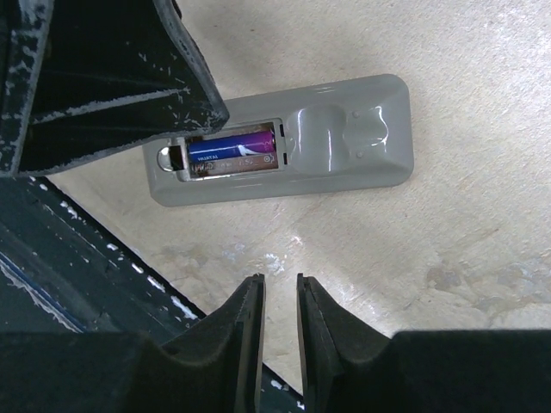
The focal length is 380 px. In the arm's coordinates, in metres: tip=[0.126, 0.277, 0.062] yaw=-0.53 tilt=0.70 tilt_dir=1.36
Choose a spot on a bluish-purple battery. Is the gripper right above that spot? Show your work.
Bluish-purple battery: pixel (231, 149)
Where the gripper would land: (307, 247)
Gap right in the picture: about -0.032 m
Gap up in the picture: about 0.051 m
Picture right, in the arm's axes = (cos(yaw), sin(yaw)) = (cos(-0.53), sin(-0.53)) = (0.863, -0.506)
Picture up, in the arm's axes = (-sin(yaw), cos(yaw)) = (0.506, 0.863)
Move = gap right * picture right + gap up * picture up = -0.032 * (0.863, -0.506) + 0.051 * (0.506, 0.863) = (-0.002, 0.060) m
Target = tip + move = (0.126, 0.277) + (-0.002, 0.060) = (0.124, 0.337) m
Length of the move = sqrt((-0.002)^2 + 0.060^2) = 0.060 m
Lined up (within 0.02 m)? 0.060 >= 0.02, so no
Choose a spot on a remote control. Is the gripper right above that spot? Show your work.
Remote control: pixel (301, 146)
Where the gripper would land: (307, 247)
Gap right in the picture: about 0.001 m
Gap up in the picture: about 0.052 m
Picture right, in the arm's axes = (cos(yaw), sin(yaw)) = (cos(-0.53), sin(-0.53)) = (0.863, -0.506)
Picture up, in the arm's axes = (-sin(yaw), cos(yaw)) = (0.506, 0.863)
Move = gap right * picture right + gap up * picture up = 0.001 * (0.863, -0.506) + 0.052 * (0.506, 0.863) = (0.027, 0.044) m
Target = tip + move = (0.126, 0.277) + (0.027, 0.044) = (0.153, 0.321) m
Length of the move = sqrt(0.027^2 + 0.044^2) = 0.052 m
Lined up (within 0.02 m)? 0.052 >= 0.02, so no
